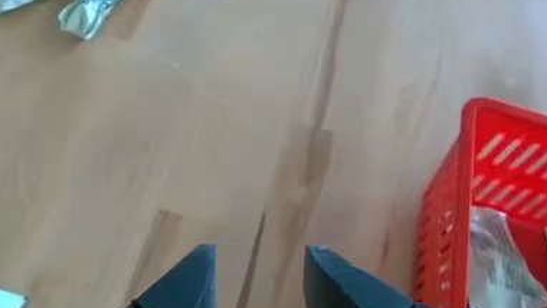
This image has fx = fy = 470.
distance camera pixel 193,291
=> 7.8 centimeters
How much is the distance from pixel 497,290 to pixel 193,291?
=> 14.1 centimeters
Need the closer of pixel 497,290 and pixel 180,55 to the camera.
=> Pixel 497,290
